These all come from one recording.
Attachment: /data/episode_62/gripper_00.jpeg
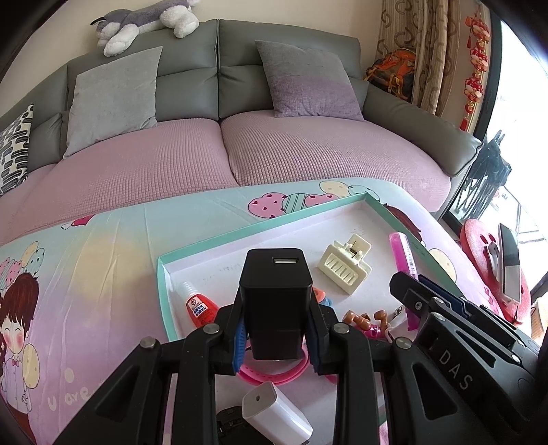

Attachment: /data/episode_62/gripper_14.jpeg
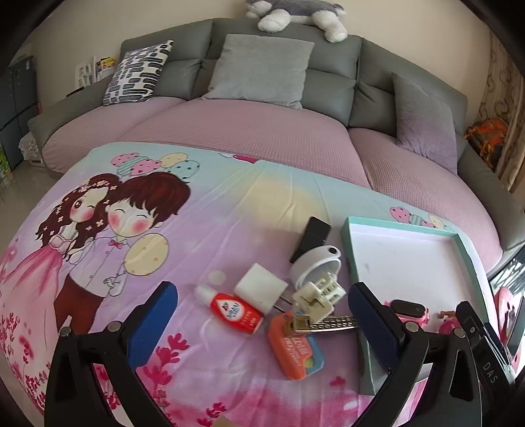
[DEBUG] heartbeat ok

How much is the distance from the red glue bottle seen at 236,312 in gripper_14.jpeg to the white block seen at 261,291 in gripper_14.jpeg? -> It comes to 0.033 meters.
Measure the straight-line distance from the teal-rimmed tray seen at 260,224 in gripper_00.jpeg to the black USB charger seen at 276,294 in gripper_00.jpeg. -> About 0.152 meters apart.
